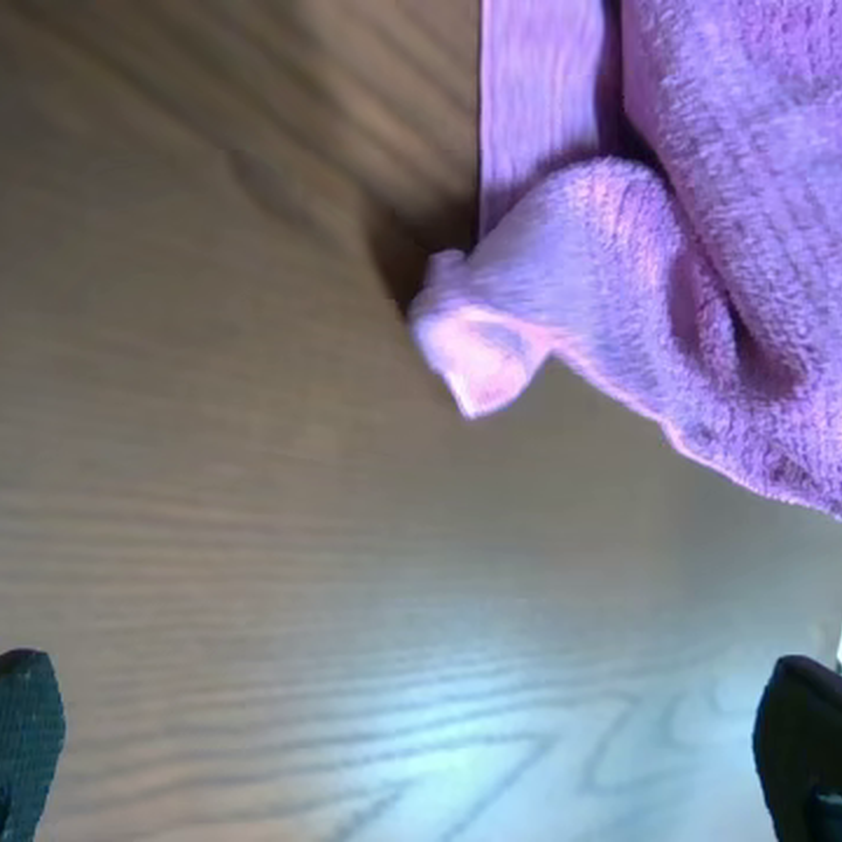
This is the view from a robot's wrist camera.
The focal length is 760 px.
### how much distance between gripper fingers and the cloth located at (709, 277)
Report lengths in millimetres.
208 mm

